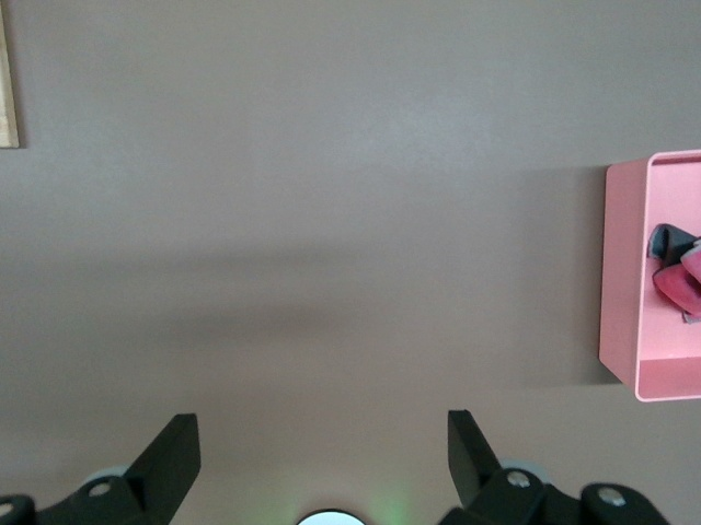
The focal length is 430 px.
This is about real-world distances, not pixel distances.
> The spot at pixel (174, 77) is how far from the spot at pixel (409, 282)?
Roughly 437 mm
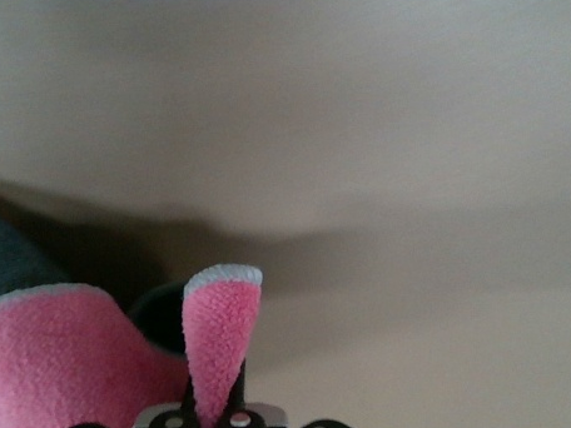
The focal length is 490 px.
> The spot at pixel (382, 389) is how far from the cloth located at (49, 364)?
Roughly 157 mm
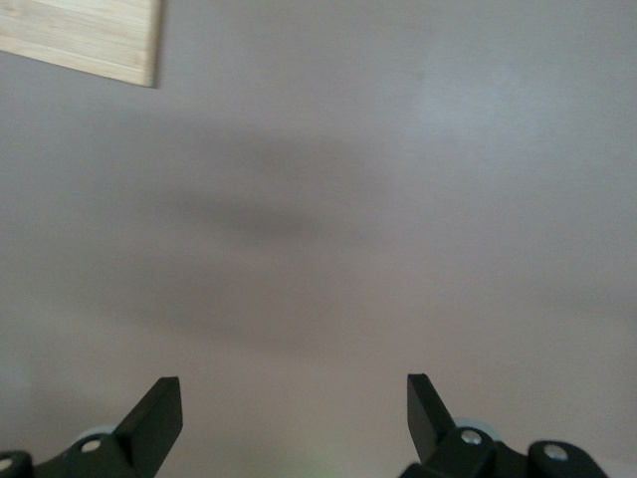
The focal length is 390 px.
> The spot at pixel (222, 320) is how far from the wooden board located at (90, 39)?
Roughly 400 mm
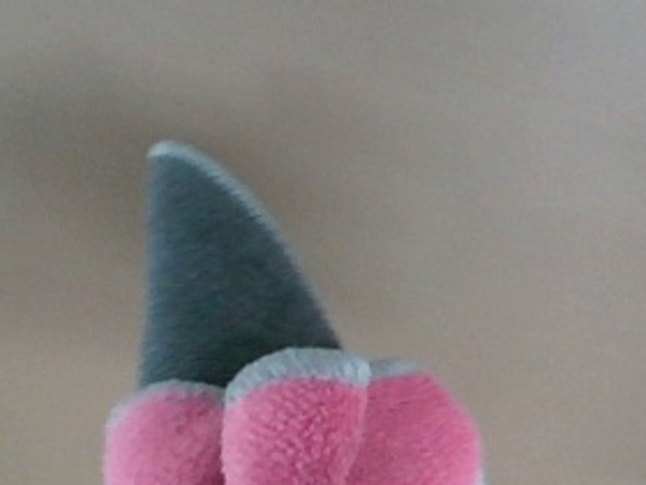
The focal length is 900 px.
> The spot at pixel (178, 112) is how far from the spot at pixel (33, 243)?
Roughly 133 mm
